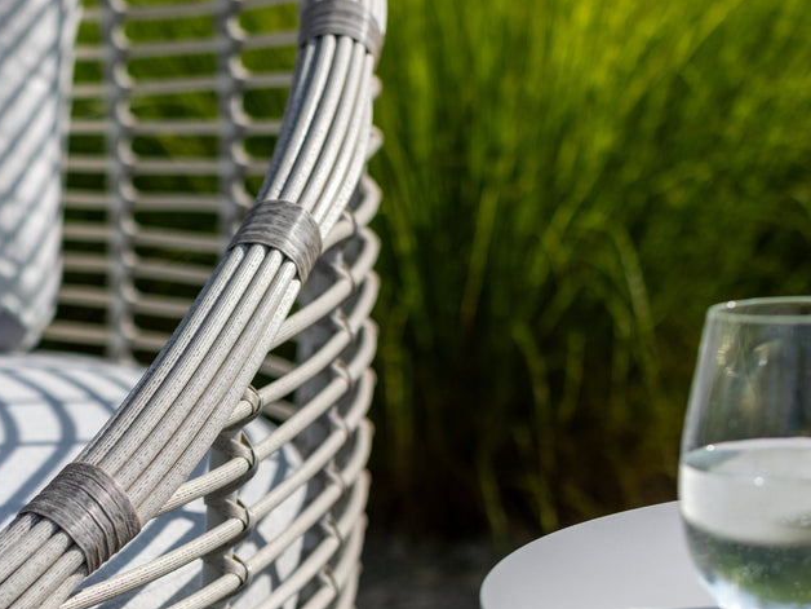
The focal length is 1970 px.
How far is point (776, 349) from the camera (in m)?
0.991
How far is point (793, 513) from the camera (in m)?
0.946
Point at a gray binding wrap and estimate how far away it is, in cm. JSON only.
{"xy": [88, 511], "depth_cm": 104.2}
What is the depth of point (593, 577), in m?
1.071
